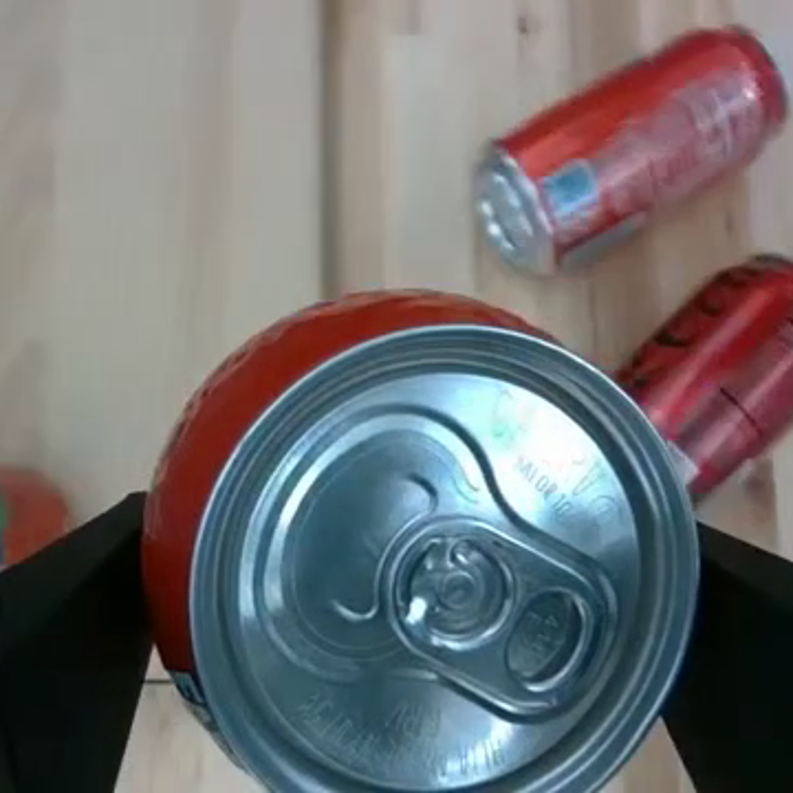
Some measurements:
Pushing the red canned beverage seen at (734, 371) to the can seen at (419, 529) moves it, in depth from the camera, closer
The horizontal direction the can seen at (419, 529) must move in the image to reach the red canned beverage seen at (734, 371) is right.
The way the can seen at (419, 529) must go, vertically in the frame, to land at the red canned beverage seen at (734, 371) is up.
